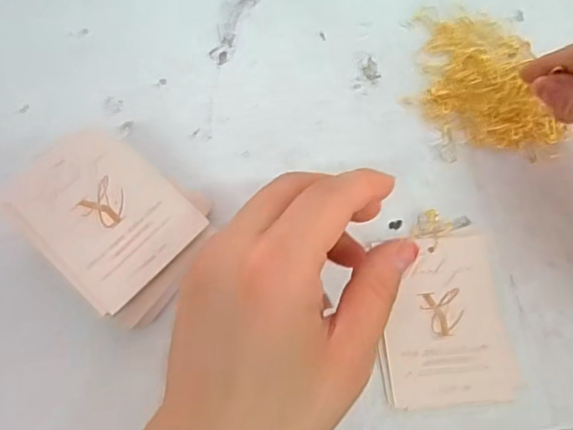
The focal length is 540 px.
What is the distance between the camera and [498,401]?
270mm

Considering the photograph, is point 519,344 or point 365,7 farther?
point 365,7

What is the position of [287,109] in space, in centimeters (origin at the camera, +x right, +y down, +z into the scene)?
(0.0, -6.3, 31.5)

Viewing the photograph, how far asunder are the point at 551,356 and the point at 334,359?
147 mm

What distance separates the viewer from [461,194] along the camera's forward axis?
0.301m

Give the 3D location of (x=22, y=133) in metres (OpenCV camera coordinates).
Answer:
(-0.150, -0.046, 0.296)

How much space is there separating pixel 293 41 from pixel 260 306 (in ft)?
0.678

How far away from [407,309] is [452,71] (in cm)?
14.4

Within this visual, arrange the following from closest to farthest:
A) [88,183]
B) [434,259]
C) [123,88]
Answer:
[88,183], [434,259], [123,88]

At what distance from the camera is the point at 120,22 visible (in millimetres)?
327

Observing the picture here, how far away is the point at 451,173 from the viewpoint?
30.4 centimetres

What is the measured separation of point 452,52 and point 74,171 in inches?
8.93

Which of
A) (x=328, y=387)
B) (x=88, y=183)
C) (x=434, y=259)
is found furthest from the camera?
(x=434, y=259)

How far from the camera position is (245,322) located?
17.1 centimetres

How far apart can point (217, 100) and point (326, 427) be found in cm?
19.6

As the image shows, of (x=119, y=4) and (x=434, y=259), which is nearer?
(x=434, y=259)

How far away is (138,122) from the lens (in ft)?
1.008

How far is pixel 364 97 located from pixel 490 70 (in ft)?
0.244

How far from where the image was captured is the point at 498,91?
12.26 inches

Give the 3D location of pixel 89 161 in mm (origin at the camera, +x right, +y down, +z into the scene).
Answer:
(-96, -26, 258)

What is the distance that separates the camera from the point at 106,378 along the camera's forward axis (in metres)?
0.263

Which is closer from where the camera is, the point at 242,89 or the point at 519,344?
the point at 519,344

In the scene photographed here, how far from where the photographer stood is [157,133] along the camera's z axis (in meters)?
0.304
